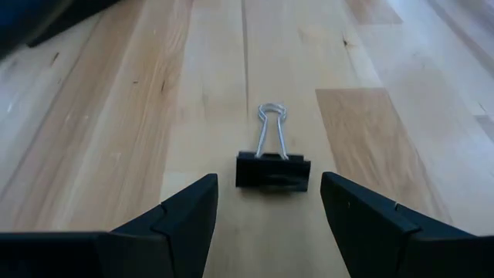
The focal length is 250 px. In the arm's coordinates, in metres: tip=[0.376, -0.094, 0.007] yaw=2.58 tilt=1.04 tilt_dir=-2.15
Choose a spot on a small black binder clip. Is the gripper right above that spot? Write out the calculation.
Small black binder clip: pixel (272, 172)
Spot straight below the gripper: (269, 197)
Gap right in the image ≈ 0.001 m
Gap up in the image ≈ 0.009 m
Image right, in the arm's axes = (cos(yaw), sin(yaw)) = (cos(2.58), sin(2.58)) = (-0.846, 0.533)
Image up, in the arm's axes = (-sin(yaw), cos(yaw)) = (-0.533, -0.846)
Move = gap right · image right + gap up · image up = 0.001 · (-0.846, 0.533) + 0.009 · (-0.533, -0.846) = (-0.006, -0.007) m
Goal = tip + move = (0.376, -0.094) + (-0.006, -0.007) = (0.370, -0.101) m
Length of the move = √((-0.006)² + (-0.007)²) = 0.009 m
Lined up (within 0.02 m)? 0.009 < 0.02, so yes
